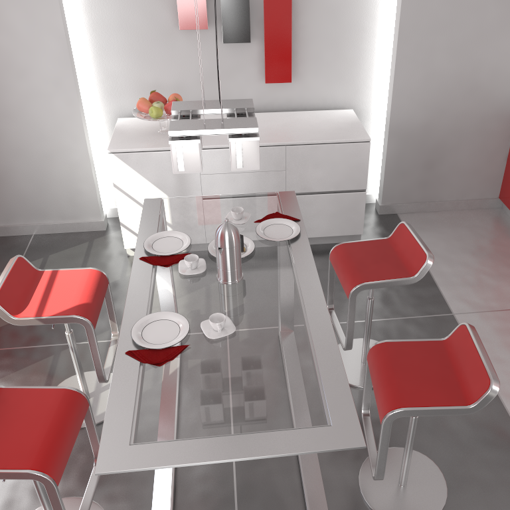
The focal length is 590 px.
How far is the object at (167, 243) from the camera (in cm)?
271.6
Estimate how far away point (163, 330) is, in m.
2.199
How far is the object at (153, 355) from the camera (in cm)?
209.2
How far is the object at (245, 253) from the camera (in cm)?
269.0
